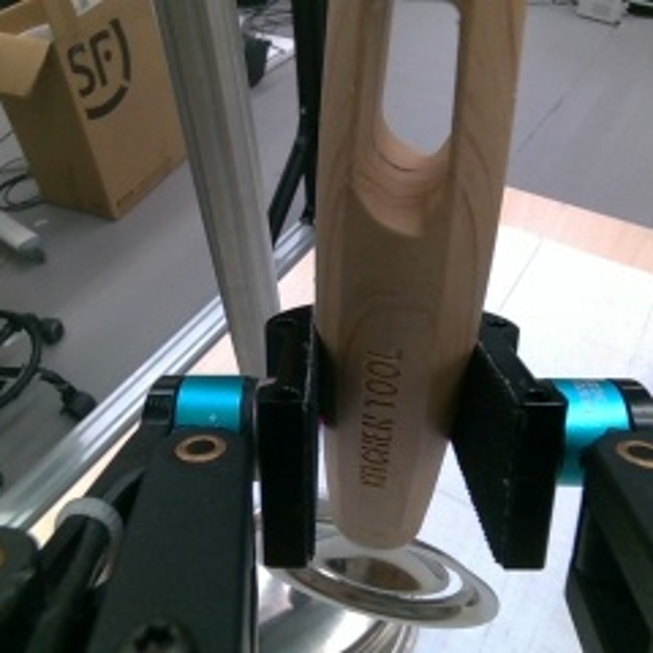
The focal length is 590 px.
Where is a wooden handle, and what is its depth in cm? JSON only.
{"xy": [406, 202], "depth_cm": 7.9}
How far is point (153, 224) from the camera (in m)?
1.711
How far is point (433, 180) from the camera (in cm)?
7.8
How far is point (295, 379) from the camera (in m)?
0.083
